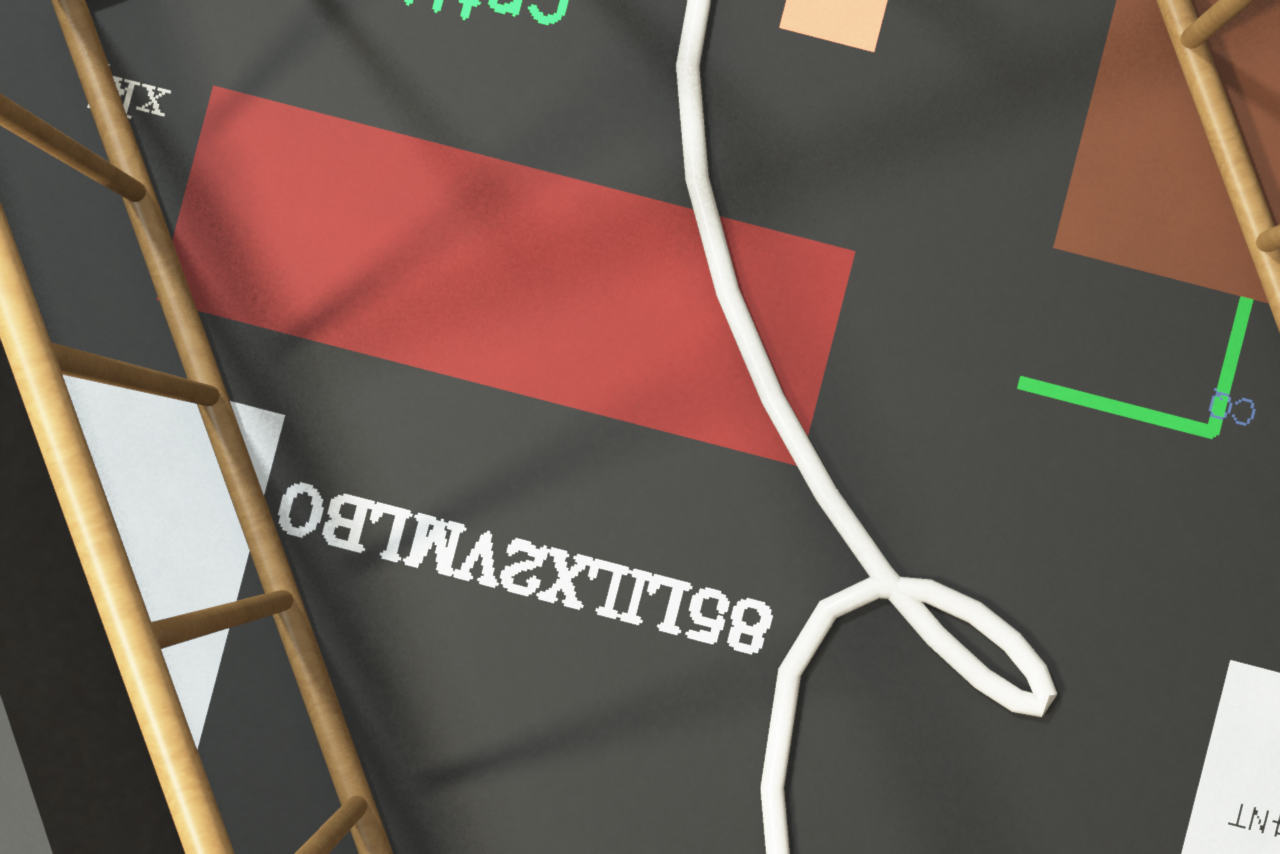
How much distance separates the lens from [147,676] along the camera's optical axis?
441 mm

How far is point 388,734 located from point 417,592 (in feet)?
0.108

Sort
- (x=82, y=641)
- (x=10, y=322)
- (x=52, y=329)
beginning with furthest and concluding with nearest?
(x=52, y=329), (x=82, y=641), (x=10, y=322)

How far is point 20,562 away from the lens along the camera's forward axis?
0.567 meters

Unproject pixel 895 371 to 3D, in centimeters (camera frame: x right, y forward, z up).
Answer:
(5.8, 63.8, 1.3)

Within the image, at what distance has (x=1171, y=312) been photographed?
638 millimetres

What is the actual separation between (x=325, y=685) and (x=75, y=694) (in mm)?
70

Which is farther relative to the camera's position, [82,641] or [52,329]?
[52,329]

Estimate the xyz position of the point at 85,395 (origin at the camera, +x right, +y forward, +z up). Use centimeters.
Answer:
(-12.7, 63.8, 0.7)

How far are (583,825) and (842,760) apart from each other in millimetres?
61

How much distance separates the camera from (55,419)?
44.2 cm

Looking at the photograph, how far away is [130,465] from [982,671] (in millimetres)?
199

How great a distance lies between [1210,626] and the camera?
637 millimetres

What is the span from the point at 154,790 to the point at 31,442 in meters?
0.082

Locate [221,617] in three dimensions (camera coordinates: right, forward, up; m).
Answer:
(-0.078, 0.522, -0.036)

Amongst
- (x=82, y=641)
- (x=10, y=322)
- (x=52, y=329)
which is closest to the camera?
(x=10, y=322)

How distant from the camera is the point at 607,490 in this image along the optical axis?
0.638 m

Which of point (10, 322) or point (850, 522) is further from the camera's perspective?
point (850, 522)

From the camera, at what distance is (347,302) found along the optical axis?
0.639m

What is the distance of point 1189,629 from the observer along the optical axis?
2.089 ft

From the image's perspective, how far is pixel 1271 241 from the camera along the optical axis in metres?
0.617

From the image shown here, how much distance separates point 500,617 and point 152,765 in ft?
0.279

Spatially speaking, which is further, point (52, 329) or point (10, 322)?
point (52, 329)
